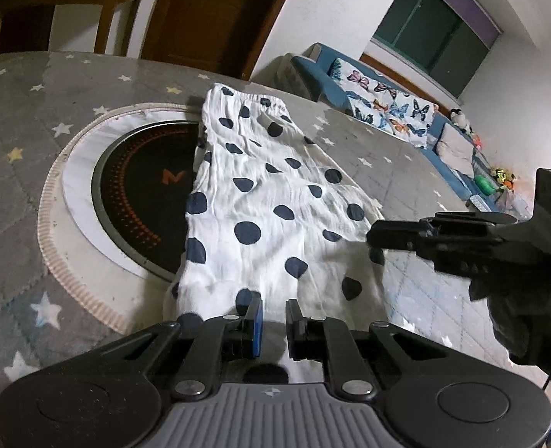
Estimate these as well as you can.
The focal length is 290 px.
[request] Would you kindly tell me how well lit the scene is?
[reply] Fairly bright and evenly lit.
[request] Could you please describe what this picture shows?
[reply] A white cloth with dark polka dots lies on a grey star-patterned surface beside a round black item, with black gripper parts at the bottom and right and a blue sofa in the background.
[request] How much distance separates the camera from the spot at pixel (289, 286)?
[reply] 196 mm.
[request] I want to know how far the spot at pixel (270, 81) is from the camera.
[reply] 2060 mm.
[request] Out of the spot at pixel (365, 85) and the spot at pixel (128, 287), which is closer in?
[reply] The spot at pixel (128, 287).
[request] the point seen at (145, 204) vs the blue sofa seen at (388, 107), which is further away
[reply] The blue sofa.
